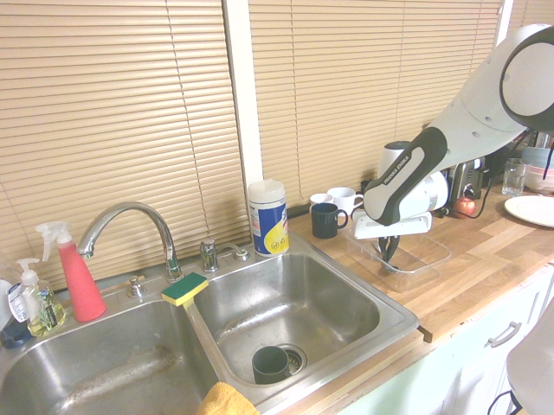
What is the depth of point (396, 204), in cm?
65.3
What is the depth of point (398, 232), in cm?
87.8
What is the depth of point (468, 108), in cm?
50.0
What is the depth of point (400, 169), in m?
0.614
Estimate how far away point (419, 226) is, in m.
0.869
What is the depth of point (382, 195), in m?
0.669
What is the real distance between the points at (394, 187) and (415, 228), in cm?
28.8
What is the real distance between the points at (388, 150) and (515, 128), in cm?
28.9
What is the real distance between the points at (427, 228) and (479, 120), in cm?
43.0
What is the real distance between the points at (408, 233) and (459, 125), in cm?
41.6
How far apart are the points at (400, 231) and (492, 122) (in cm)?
43.6
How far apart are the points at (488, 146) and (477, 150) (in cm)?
1.5
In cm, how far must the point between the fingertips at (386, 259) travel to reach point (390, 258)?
2.0
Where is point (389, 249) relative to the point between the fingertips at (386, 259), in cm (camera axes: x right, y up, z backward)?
0.0, 3.2, 2.3
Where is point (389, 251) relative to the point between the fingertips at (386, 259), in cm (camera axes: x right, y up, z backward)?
0.0, 2.8, 3.0
